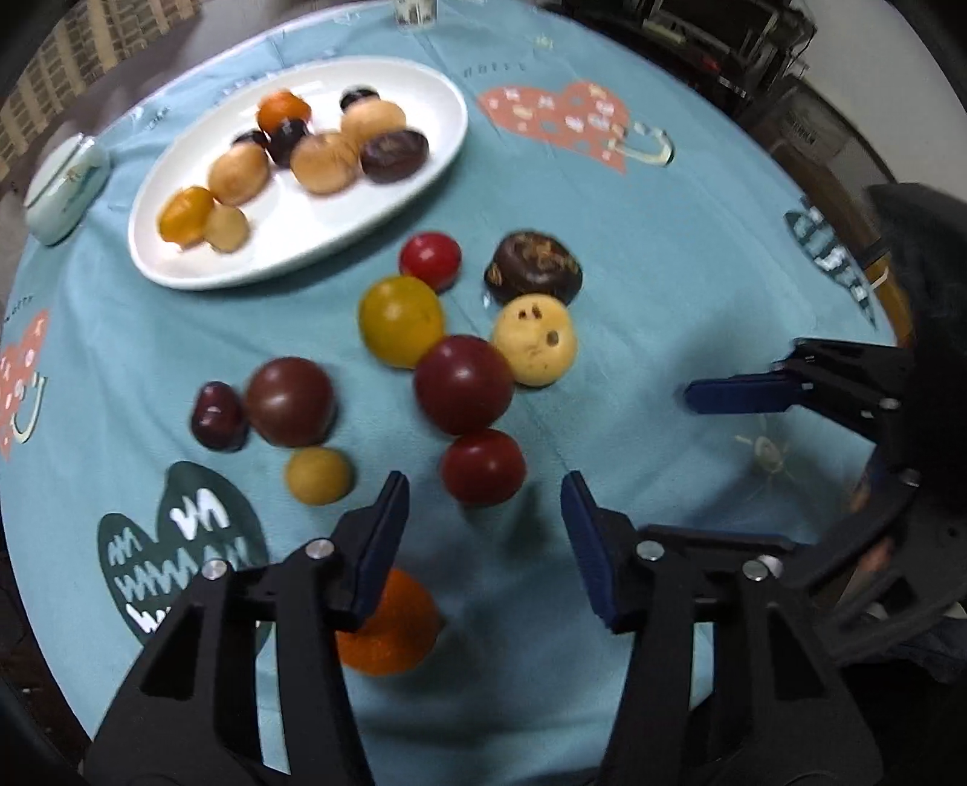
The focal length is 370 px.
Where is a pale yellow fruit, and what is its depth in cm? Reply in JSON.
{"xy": [533, 341], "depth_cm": 14.7}
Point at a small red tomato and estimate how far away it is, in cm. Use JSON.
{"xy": [481, 465], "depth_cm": 13.5}
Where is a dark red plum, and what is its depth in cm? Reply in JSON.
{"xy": [463, 385], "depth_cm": 13.3}
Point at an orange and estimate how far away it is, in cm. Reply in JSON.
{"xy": [390, 626], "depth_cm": 9.9}
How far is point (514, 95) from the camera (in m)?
0.25
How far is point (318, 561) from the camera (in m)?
0.07
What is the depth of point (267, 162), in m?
0.18
